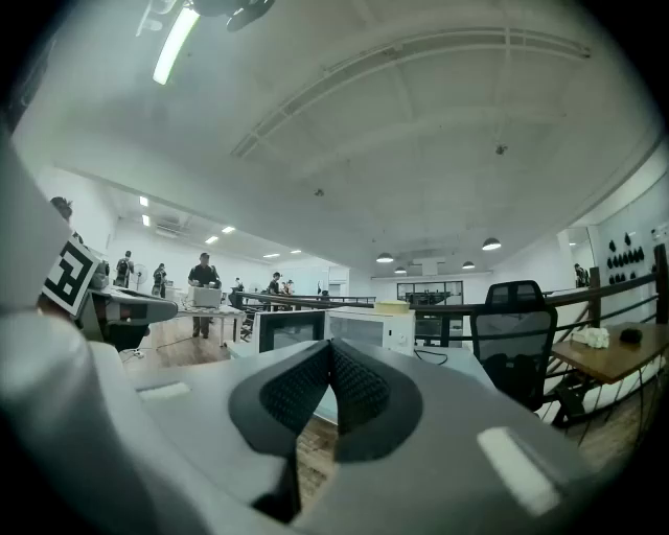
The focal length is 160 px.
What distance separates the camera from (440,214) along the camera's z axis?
11.529ft

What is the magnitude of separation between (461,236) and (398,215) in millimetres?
2287

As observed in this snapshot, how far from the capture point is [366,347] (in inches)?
3.69

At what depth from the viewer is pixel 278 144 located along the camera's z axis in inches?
94.92

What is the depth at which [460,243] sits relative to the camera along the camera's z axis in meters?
4.467

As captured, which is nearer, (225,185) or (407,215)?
(225,185)

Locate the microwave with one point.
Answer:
(366, 329)

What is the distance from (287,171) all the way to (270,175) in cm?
38.7

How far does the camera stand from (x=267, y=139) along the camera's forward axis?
7.416 feet

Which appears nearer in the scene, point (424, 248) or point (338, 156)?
point (338, 156)

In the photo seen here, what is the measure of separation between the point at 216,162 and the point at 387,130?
304.1 centimetres

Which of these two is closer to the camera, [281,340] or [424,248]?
[281,340]

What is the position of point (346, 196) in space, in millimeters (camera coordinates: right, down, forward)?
(324, -1601, 3563)

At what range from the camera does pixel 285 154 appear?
2.607 metres

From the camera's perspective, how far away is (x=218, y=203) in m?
2.415

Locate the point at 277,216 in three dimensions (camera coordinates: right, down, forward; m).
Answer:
(-1.219, -1.060, 3.320)

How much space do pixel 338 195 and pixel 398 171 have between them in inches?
57.27

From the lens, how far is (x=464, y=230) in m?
3.782
